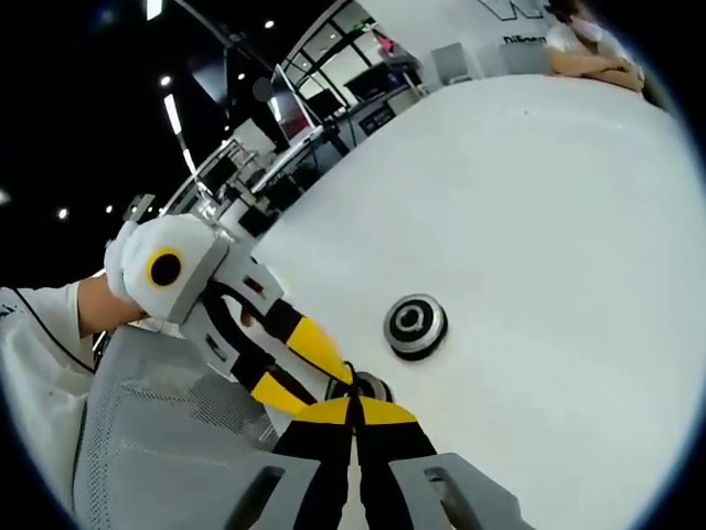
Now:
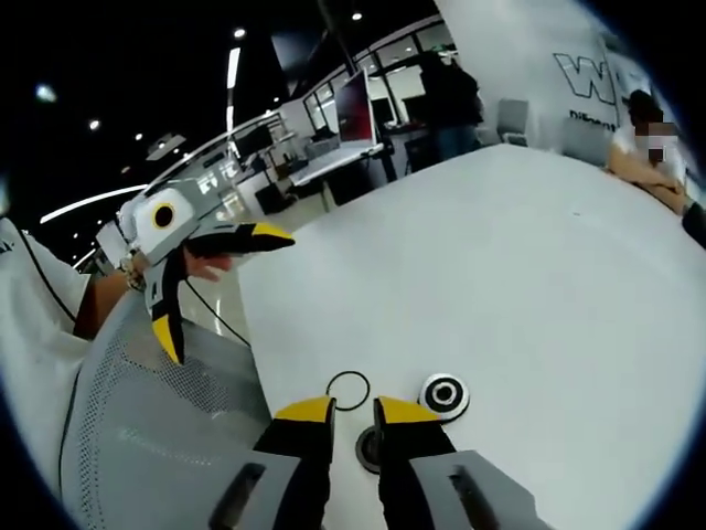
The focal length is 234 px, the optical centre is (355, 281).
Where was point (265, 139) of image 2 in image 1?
[229, 168]
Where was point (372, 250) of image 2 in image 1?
[331, 219]
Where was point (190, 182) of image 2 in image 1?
hidden
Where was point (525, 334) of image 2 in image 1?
[498, 232]
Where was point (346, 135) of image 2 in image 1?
[291, 132]
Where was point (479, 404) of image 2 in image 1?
[463, 323]
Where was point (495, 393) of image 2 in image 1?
[480, 305]
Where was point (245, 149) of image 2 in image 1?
[214, 184]
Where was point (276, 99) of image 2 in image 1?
[226, 128]
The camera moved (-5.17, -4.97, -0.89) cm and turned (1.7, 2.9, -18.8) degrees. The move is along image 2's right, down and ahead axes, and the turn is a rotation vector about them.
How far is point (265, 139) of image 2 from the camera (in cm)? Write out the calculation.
Match in image 1: (229, 168)
Lens distortion: too large to triangulate
Estimated depth ≈ 269.5 cm
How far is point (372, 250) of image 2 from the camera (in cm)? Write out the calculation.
Match in image 1: (331, 219)
Lens distortion: small
Without the rotation = (331, 219) rotated by (-1.7, -2.9, 18.8) degrees = (340, 220)
Shift in x = 340 − 372 = -32 px
Pixels from centre = 340 − 355 = -15 px
Depth = (focal length × move right − pixels from centre × move ahead) ÷ shift = (234 × (-5.17) − (-15) × (-0.89)) ÷ (-32) = (-1209.78 − 13.35) ÷ (-32) = -1223.13 ÷ (-32) = 38.2 cm
